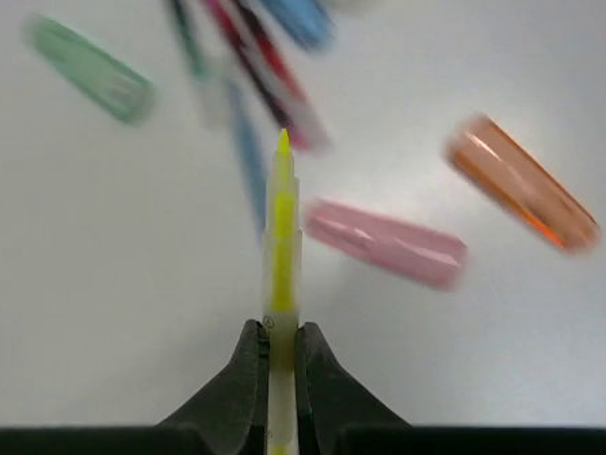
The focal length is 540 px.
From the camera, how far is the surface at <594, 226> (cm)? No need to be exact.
Around 27 centimeters.

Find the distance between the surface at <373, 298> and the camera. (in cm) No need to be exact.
Maybe 28 centimeters.

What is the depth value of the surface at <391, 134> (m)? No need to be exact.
Roughly 0.28 meters.

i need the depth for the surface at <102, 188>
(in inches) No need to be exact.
About 12 inches from the camera.

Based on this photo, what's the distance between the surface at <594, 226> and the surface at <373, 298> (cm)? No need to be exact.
Around 11 centimeters, point to point.

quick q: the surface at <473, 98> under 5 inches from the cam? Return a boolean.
false

